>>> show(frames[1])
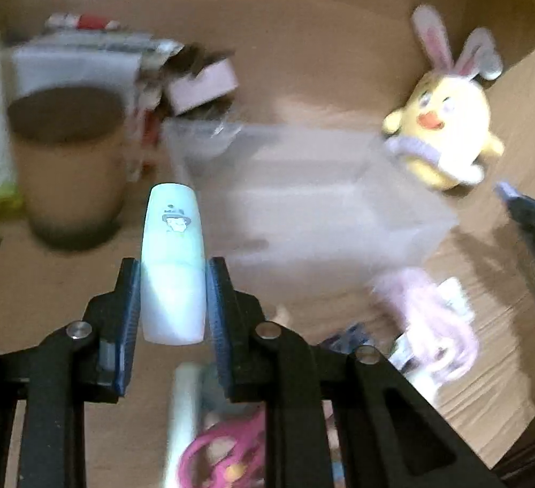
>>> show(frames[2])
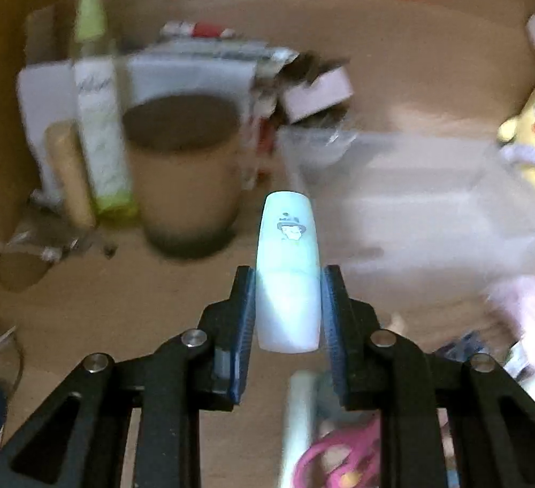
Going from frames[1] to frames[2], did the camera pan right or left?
left
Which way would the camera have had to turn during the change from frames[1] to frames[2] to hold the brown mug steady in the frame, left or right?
right
